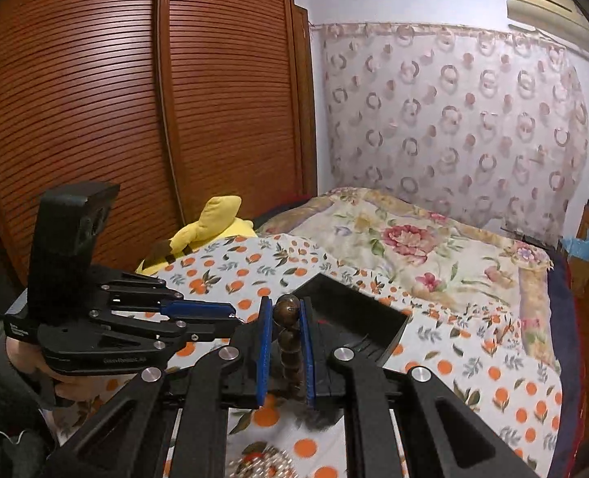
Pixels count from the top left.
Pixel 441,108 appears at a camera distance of 1.46 metres.
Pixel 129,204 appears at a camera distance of 0.74 metres.
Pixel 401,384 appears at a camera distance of 0.07 metres.
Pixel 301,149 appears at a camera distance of 1.34 metres.
